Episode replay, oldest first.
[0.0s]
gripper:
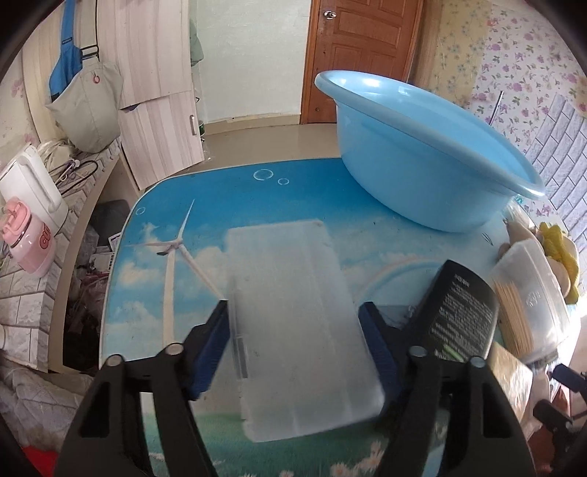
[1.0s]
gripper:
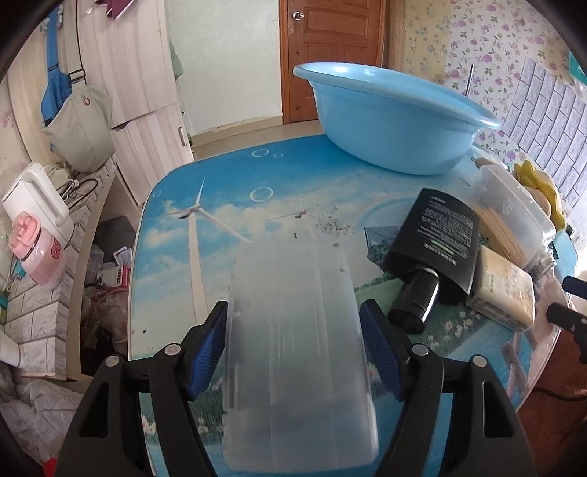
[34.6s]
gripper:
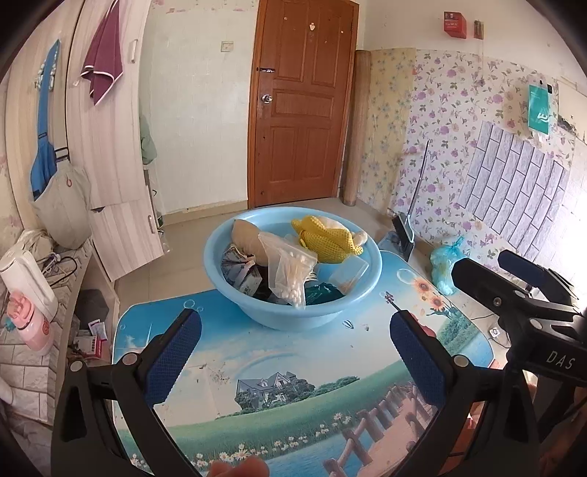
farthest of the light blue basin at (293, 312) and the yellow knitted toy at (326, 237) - The yellow knitted toy.
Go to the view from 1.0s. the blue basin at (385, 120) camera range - 16 cm.
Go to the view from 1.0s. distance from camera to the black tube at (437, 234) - 13 cm.
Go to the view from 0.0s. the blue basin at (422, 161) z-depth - 12 cm.
